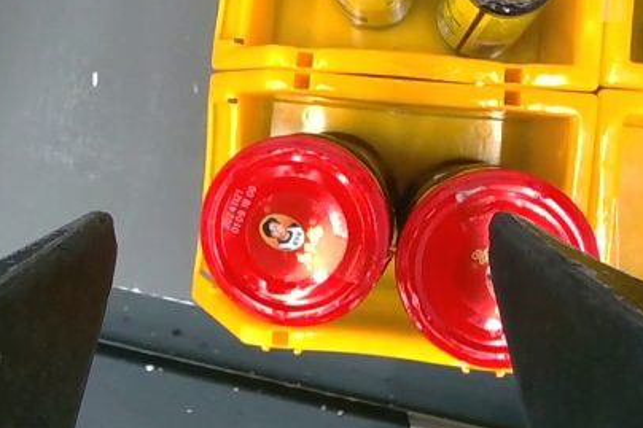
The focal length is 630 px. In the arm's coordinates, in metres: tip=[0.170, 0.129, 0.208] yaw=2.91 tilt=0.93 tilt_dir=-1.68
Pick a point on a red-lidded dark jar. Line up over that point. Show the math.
Red-lidded dark jar: pixel (296, 221)
Going straight down, the gripper lands at: (329, 210)
Error right in the image ≈ -0.011 m
Error up in the image ≈ -0.004 m
Image right, in the arm's axes = (cos(yaw), sin(yaw)) = (cos(2.91), sin(2.91)) = (-0.973, 0.230)
Image up, in the arm's axes = (-sin(yaw), cos(yaw)) = (-0.230, -0.973)
Move = error right * image right + error up * image up = -0.011 * (-0.973, 0.230) + (-0.004) * (-0.230, -0.973) = (0.012, 0.001) m
Goal = tip + move = (0.170, 0.129) + (0.012, 0.001) = (0.182, 0.130) m
Distance to move = sqrt(0.012^2 + 0.001^2) = 0.012 m
Lined up to begin with (within 0.02 m)? 0.012 < 0.02, so yes
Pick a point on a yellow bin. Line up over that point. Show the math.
Yellow bin: pixel (420, 126)
Going straight down, the gripper lands at: (329, 210)
Error right in the image ≈ 0.033 m
Error up in the image ≈ 0.038 m
Image right, in the arm's axes = (cos(yaw), sin(yaw)) = (cos(2.91), sin(2.91)) = (-0.973, 0.230)
Image up, in the arm's axes = (-sin(yaw), cos(yaw)) = (-0.230, -0.973)
Move = error right * image right + error up * image up = 0.033 * (-0.973, 0.230) + 0.038 * (-0.230, -0.973) = (-0.041, -0.029) m
Goal = tip + move = (0.170, 0.129) + (-0.041, -0.029) = (0.129, 0.100) m
Distance to move = sqrt((-0.041)^2 + (-0.029)^2) = 0.050 m
Lined up to begin with (within 0.02 m)? 0.050 >= 0.02, so no
